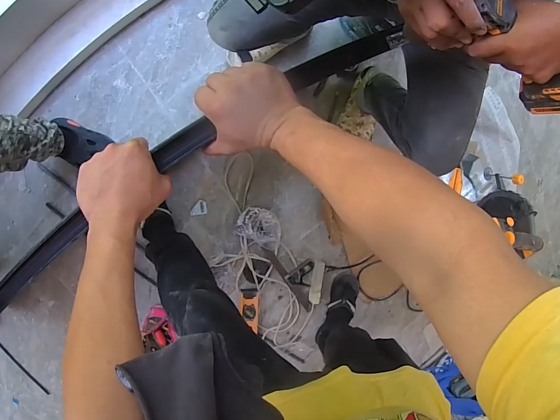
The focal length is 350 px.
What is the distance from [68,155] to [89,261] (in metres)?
0.690

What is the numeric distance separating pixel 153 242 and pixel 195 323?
381 millimetres

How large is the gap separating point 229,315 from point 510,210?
0.800 m

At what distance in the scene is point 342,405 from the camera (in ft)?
1.396

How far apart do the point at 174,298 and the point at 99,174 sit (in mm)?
456

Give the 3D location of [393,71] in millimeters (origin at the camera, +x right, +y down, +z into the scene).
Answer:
(354, -465, 1048)

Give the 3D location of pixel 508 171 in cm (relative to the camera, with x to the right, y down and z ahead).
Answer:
(93.8, -19.3, 124.5)

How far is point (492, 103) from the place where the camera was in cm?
114.7

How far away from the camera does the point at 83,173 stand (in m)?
0.340

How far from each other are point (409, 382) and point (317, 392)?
0.542ft

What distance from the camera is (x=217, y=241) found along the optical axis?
3.468 ft

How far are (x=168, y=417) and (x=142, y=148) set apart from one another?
26.7 cm

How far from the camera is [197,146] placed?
403 millimetres

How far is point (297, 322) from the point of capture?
115.9cm

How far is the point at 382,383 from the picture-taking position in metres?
0.490

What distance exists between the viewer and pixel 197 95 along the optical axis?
0.379 metres

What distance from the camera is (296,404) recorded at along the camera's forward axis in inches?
16.74

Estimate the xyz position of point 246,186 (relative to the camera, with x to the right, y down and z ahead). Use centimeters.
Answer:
(-10.0, -7.1, 104.9)
